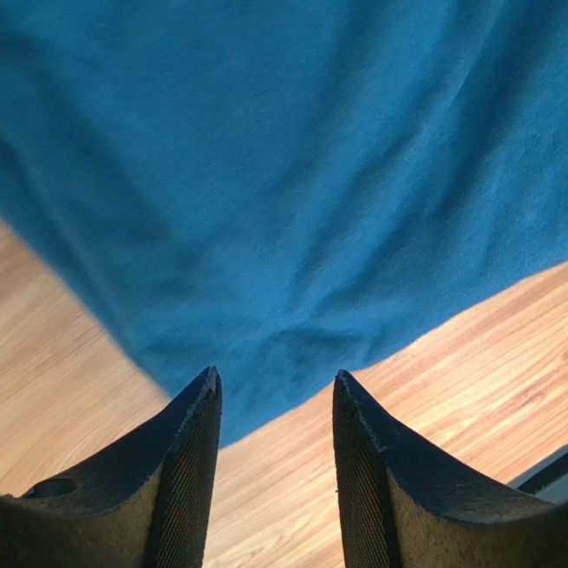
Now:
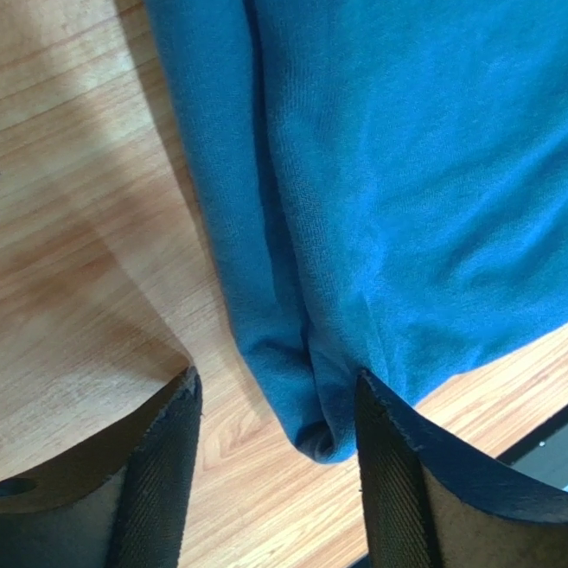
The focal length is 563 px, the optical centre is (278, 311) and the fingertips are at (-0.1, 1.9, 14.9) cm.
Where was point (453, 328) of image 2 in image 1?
[325, 329]
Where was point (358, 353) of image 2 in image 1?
[230, 356]
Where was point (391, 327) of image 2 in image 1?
[259, 334]
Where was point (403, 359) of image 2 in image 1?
[281, 360]
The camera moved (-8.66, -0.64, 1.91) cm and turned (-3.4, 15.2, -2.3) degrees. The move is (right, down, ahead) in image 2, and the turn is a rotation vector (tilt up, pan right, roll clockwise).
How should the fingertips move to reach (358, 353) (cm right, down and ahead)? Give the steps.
Same point in image 1: (230, 356)
Lens distortion: small
Without the rotation = (230, 356) rotated by (3.4, -15.2, 2.3) degrees = (71, 319)
Disparity in x = 71 - 358 = -287 px
Pixels from centre = 71 - 278 = -207 px
Depth = (focal length * move right - pixels from centre * move ahead) / disparity = (563 * (-8.66) - (-207) * 1.91) / (-287) = (-4875.58 - (-395.37)) / (-287) = -4480.21 / (-287) = 15.6 cm
Right of the camera = (x - centre x) * depth / focal length = (358 - 278) * 15.6 / 563 = 2.2 cm
Down from the camera = (y - centre y) * depth / focal length = (353 - 311) * 15.6 / 563 = 1.2 cm
From the fingertips = (right, down, depth) - fingertips = (2.2, 1.2, 15.6) - (-0.1, 1.9, 14.9) = (2.3, -0.7, 0.7) cm
Between the fingers? maybe
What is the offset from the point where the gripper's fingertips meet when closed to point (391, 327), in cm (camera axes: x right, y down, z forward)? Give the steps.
Same point in image 1: (259, 334)
Lens distortion: small
Without the rotation = (259, 334) rotated by (3.4, -15.2, 2.3) degrees = (104, 297)
Disparity in x = 104 - 391 = -287 px
Pixels from centre = 104 - 278 = -174 px
Depth = (focal length * move right - pixels from centre * move ahead) / disparity = (563 * (-8.66) - (-174) * 1.91) / (-287) = (-4875.58 - (-332.34)) / (-287) = -4543.24 / (-287) = 15.8 cm
Right of the camera = (x - centre x) * depth / focal length = (391 - 278) * 15.8 / 563 = 3.2 cm
Down from the camera = (y - centre y) * depth / focal length = (327 - 311) * 15.8 / 563 = 0.4 cm
From the fingertips = (right, down, depth) - fingertips = (3.2, 0.4, 15.8) - (-0.1, 1.9, 14.9) = (3.3, -1.5, 0.9) cm
Between the fingers? no
